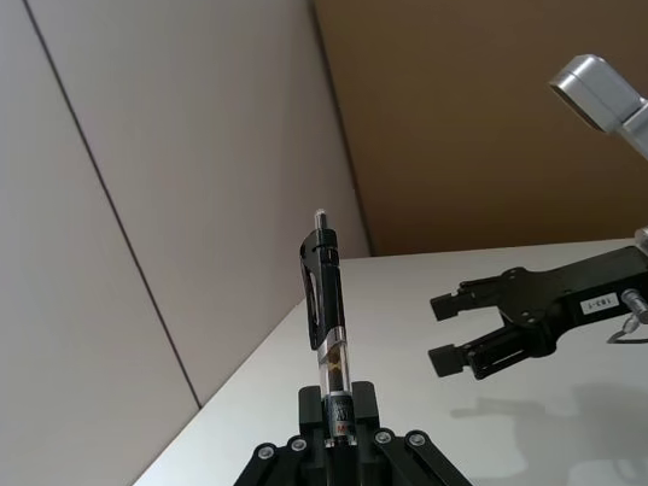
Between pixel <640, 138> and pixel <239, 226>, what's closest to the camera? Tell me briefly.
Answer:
Going with pixel <640, 138>.
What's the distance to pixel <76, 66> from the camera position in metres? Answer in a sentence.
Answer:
It's roughly 0.466 metres from the lens.
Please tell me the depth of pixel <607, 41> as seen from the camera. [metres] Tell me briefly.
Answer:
Close to 0.694 metres.
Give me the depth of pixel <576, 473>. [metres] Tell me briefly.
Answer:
Somewhere near 0.374 metres.
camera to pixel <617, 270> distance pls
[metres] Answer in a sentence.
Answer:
The camera is 0.309 metres from pixel <617, 270>.
